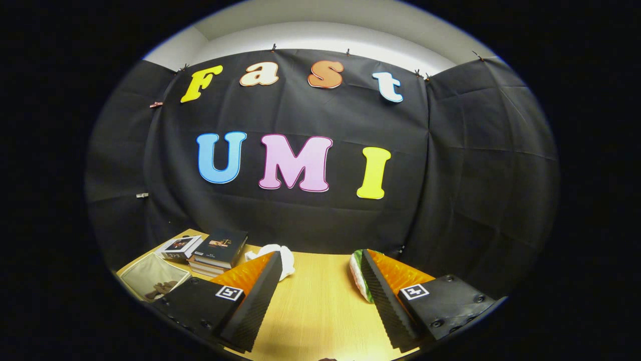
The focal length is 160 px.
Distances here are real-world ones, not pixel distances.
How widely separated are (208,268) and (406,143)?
48.82 inches

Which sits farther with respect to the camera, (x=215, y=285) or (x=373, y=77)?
(x=373, y=77)

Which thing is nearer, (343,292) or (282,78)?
(343,292)

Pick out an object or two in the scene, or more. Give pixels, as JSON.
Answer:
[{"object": "open box", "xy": [150, 278]}]

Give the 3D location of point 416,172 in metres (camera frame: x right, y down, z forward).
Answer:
(0.585, -0.109, 0.933)

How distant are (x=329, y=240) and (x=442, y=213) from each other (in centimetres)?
72.2

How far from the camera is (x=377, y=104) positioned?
2.743ft

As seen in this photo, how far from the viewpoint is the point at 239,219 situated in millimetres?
840

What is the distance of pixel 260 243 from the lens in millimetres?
873

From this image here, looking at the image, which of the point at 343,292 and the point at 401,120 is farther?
the point at 401,120

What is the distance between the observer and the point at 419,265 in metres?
0.863

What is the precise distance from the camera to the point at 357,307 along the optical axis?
15.56 inches

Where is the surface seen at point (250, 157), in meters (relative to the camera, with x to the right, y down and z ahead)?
(-0.396, -0.178, 0.798)

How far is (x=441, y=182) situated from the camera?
2.769 ft

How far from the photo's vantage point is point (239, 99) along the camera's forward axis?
730 millimetres

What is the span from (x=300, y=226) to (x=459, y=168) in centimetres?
100.5

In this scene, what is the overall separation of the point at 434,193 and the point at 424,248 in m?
0.421

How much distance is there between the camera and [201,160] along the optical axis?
76.0 centimetres
